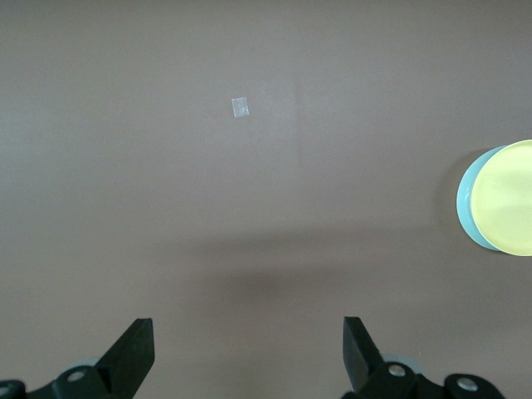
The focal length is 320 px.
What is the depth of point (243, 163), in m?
0.54
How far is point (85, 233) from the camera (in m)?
0.56
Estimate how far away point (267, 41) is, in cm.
51.9
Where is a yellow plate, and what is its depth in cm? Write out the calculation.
Pixel: (501, 193)
Endpoints: (501, 150), (501, 249)
Size in pixels = 249 - 150 = 99 px
Actual size ≈ 16.1 cm
Distance from the camera = focal length * actual size / size in pixels = 320 * 16.1 / 99 = 52.0 cm
